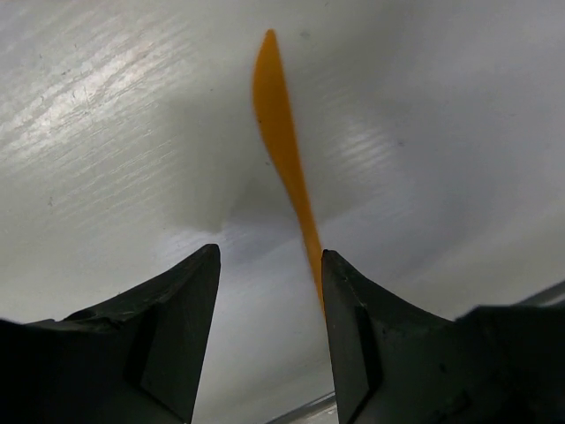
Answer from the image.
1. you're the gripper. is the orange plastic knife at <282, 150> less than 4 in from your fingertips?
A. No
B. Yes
B
